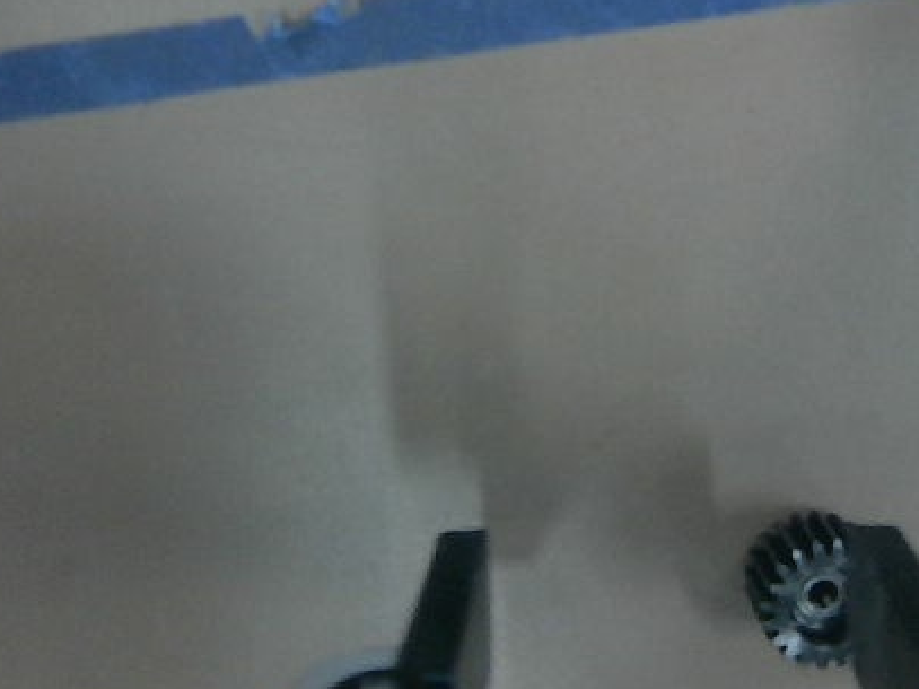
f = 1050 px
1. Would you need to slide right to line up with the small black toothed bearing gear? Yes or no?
yes
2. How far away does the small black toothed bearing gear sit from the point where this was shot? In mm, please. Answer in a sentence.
It's about 164mm away.
